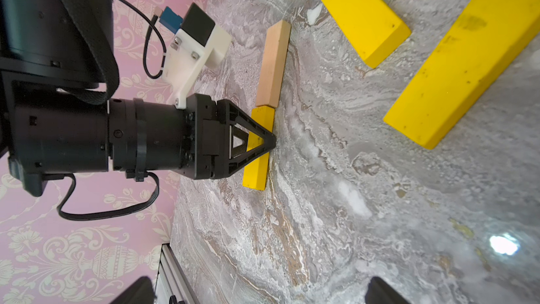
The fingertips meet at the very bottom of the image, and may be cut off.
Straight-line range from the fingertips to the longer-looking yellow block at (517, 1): 0.17 m.
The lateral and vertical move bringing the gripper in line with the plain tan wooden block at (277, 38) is 0.02 m right and 0.10 m up.
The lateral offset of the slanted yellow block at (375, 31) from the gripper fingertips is 0.08 m right.
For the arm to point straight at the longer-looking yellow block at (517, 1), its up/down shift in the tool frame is 0.11 m up.
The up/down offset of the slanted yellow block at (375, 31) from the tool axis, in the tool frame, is 0.10 m up.
